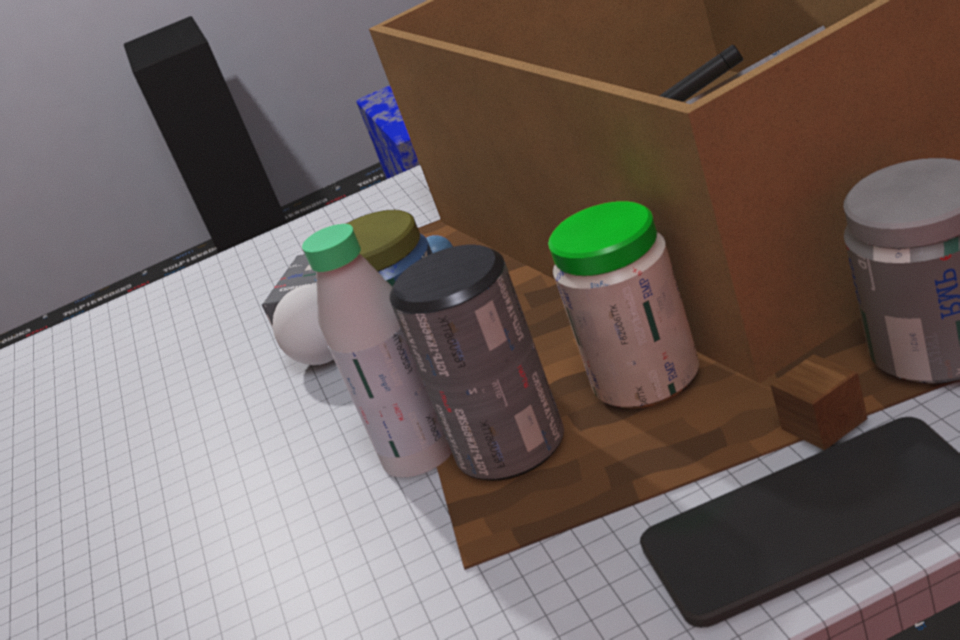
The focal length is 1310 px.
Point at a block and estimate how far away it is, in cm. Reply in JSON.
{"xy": [819, 401], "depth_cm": 66.3}
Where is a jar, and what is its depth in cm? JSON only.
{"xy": [623, 304], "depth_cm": 72.0}
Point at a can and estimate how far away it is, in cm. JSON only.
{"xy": [478, 361], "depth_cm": 70.1}
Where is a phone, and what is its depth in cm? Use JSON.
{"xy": [805, 521], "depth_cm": 62.7}
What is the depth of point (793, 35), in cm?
104.6
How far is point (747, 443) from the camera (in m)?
0.70
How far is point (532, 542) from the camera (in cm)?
69.1
